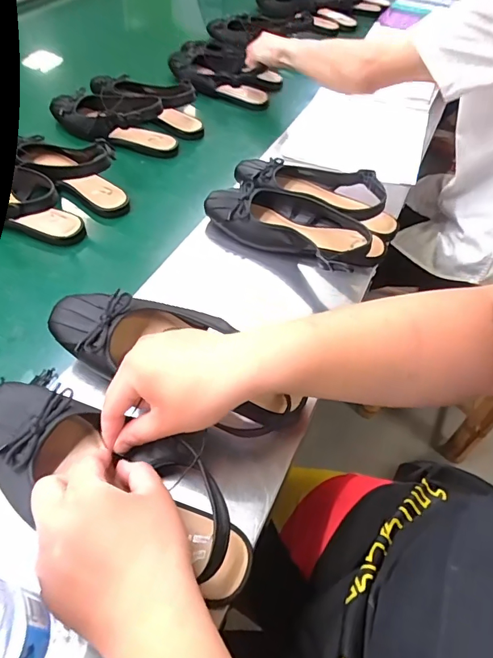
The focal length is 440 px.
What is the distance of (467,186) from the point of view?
866mm

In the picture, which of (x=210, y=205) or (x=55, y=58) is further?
(x=55, y=58)

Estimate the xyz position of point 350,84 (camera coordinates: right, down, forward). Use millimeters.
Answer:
(175, -410, 734)

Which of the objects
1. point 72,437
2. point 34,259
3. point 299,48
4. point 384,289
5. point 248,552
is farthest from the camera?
point 384,289

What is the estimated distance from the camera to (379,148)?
103.4cm

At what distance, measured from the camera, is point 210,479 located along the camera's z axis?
0.339 metres

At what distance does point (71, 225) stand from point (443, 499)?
0.577m

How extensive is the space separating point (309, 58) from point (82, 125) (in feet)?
1.344

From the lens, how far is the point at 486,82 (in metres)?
0.651

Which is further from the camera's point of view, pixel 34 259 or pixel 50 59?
pixel 50 59

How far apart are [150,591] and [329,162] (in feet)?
3.446

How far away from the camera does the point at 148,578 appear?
266 millimetres

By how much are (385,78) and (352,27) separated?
2.734 feet

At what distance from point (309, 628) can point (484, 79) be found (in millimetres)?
752

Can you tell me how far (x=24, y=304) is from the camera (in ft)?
1.731

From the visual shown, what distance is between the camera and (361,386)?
370 mm

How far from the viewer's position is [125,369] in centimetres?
33.4

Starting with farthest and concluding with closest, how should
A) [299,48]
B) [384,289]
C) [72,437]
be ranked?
[384,289], [299,48], [72,437]

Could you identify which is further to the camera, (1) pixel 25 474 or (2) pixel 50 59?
(2) pixel 50 59

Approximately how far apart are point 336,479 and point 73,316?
1.167 ft

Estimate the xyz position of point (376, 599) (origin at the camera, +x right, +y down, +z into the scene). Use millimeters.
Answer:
(110, 228, 369)

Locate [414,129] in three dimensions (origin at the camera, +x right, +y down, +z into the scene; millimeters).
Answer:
(369, -438, 963)

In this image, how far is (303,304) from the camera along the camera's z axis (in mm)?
596
